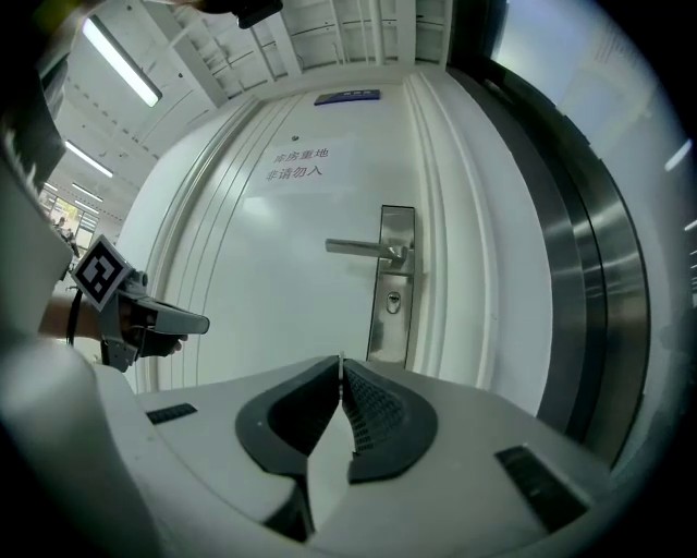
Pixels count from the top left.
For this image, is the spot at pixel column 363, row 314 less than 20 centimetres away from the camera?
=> No.
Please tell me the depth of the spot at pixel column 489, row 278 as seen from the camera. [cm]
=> Approximately 22.6 centimetres.
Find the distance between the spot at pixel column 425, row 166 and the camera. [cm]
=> Looks like 32.8 centimetres.
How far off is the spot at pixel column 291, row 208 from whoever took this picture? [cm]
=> 38.7 centimetres from the camera.
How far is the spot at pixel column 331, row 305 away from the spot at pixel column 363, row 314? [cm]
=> Looks like 6.3 centimetres.
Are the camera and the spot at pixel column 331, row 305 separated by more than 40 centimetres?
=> No.
